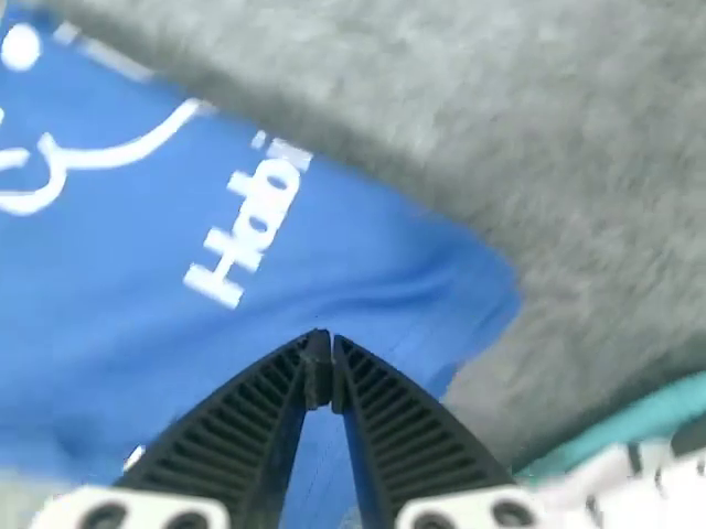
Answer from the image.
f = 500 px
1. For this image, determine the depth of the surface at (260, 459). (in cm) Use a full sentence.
The distance from the camera to the surface at (260, 459) is 8.8cm.
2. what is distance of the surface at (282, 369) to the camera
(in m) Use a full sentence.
The z-distance from the camera to the surface at (282, 369) is 0.117m.
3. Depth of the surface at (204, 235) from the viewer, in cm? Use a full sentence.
Along the camera's viewing axis, the surface at (204, 235) is 17.4cm out.
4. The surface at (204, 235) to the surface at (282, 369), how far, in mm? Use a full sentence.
The estimated distance from the surface at (282, 369) to the surface at (204, 235) is 77mm.
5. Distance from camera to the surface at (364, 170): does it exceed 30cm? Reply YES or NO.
NO
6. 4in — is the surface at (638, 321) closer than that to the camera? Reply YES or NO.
NO
